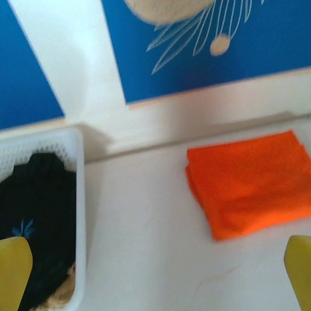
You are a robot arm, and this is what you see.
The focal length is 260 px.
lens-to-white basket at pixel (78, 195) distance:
414 mm
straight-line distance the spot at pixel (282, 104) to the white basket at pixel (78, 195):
493 mm
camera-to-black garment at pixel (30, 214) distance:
449 mm
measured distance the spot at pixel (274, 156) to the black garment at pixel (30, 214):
483 mm
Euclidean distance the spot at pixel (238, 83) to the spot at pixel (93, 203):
387 mm
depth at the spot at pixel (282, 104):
593 mm
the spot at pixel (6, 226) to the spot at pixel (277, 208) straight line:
473 mm
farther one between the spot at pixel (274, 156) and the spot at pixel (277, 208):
the spot at pixel (274, 156)
